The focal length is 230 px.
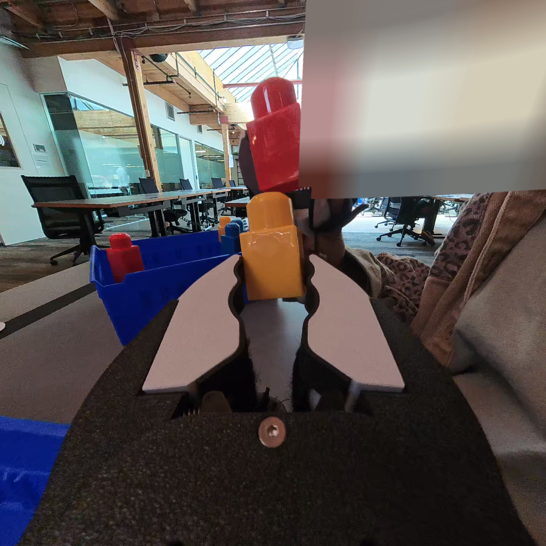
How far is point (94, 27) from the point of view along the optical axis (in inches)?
139.85

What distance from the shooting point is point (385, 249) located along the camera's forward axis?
324.6 centimetres

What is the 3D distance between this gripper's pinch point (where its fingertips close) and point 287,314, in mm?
253

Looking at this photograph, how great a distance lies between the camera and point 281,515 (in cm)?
3.9

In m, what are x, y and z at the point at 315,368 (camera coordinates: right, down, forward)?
(0.013, 0.029, 0.070)

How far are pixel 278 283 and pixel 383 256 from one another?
0.28m

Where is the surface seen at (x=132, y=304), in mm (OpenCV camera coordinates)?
(-181, 40, 295)

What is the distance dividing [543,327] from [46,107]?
668.9cm

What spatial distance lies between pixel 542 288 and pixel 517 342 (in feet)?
0.14

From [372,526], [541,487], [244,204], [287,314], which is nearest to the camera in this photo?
[372,526]

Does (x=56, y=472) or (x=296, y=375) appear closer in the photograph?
(x=56, y=472)

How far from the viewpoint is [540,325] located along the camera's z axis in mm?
155

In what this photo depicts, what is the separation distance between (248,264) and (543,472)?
219mm

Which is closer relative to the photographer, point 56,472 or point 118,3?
point 56,472

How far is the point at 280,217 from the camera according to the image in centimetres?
12.2

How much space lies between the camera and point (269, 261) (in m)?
0.12

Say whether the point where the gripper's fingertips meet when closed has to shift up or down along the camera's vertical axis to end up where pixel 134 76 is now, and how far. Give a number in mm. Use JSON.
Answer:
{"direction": "up", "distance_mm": 3213}

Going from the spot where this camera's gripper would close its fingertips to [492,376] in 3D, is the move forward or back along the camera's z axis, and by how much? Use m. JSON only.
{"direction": "forward", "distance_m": 0.057}

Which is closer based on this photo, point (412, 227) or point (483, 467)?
point (483, 467)

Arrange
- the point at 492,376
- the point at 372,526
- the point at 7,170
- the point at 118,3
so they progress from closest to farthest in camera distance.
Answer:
the point at 372,526
the point at 492,376
the point at 118,3
the point at 7,170

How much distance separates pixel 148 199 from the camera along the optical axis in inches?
99.67

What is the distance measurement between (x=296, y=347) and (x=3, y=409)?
0.31 metres

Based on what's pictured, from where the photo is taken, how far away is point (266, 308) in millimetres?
403

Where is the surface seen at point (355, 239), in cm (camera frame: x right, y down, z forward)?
(138.5, -56.7, 385.4)

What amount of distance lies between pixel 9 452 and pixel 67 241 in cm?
503.3

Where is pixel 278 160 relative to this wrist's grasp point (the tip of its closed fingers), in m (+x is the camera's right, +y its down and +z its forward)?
(0.003, -0.053, -0.018)

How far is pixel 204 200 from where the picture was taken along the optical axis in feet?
13.73
